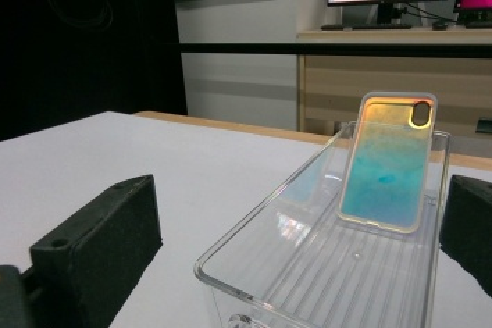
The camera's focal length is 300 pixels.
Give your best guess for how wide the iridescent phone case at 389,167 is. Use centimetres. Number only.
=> 7.0
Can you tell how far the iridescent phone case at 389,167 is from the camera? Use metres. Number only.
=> 0.291
